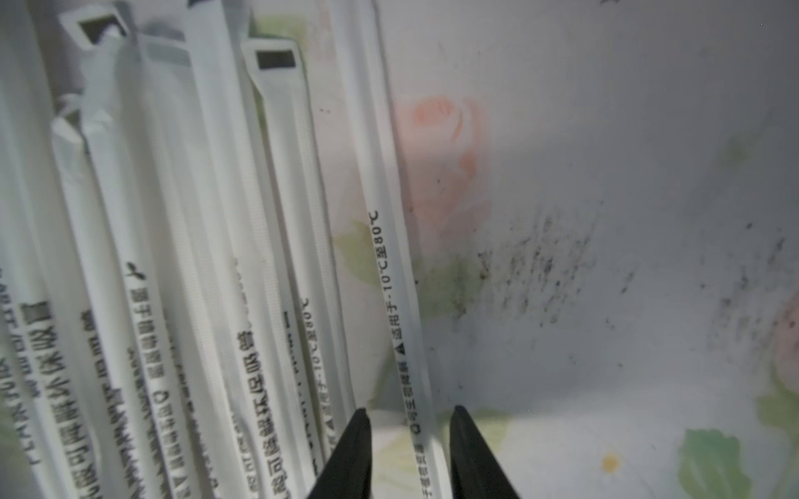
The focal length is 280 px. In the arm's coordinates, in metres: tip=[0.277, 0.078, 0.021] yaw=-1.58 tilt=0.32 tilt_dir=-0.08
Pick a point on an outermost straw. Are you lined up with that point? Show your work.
Outermost straw: pixel (400, 337)
Spot straight below the gripper: (401, 399)
Error right in the picture ≈ 0.000 m
Error up in the picture ≈ 0.023 m
Picture right, in the arm's axes = (cos(yaw), sin(yaw)) = (cos(-1.58), sin(-1.58)) = (-0.009, -1.000)
Picture up, in the arm's axes = (-sin(yaw), cos(yaw)) = (1.000, -0.009)
Move = error right × picture right + error up × picture up = 0.000 × (-0.009, -1.000) + 0.023 × (1.000, -0.009) = (0.023, 0.000) m
Target = tip + move = (0.277, 0.078) + (0.023, 0.000) = (0.300, 0.078) m
Length of the move = √(0.023² + 0.000²) = 0.023 m
Lined up (within 0.02 m)? 0.023 ≥ 0.02, so no
